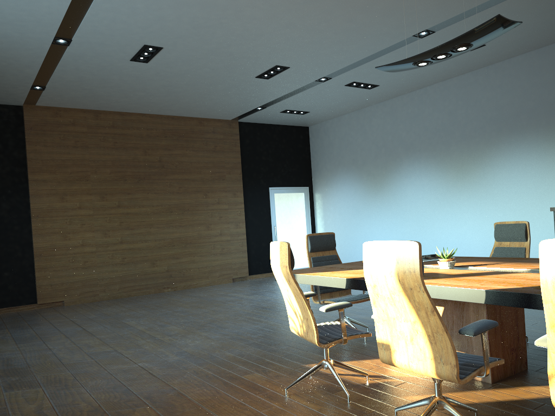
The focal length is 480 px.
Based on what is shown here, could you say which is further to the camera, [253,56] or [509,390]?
[253,56]

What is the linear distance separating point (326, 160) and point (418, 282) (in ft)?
31.8

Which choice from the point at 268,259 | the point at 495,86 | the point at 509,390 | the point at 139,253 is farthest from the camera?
the point at 268,259

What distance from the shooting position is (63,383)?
13.6 ft

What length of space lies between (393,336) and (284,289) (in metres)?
1.10

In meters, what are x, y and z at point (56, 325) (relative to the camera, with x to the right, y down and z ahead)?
(-3.21, 1.38, 6.98)

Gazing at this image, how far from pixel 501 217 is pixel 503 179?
64 cm

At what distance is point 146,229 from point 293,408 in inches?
285

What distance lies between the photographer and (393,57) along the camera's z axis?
24.4ft

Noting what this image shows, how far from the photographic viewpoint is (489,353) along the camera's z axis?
3445 mm

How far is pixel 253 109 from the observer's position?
10165mm

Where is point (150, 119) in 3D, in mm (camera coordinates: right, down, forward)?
(-2622, -2295, 9946)

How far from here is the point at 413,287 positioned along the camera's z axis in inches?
95.4

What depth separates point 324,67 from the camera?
25.3 ft

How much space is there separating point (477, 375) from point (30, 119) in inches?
344

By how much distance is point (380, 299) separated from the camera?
105 inches

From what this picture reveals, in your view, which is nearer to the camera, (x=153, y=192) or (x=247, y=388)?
(x=247, y=388)

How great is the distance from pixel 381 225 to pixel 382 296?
803 cm

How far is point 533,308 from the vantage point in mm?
2504

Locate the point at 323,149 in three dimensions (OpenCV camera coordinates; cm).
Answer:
(115, -201, 1192)

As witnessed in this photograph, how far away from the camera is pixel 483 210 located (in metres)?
8.43

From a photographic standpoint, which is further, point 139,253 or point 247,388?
point 139,253

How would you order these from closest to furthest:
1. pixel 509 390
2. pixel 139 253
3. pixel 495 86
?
pixel 509 390 → pixel 495 86 → pixel 139 253
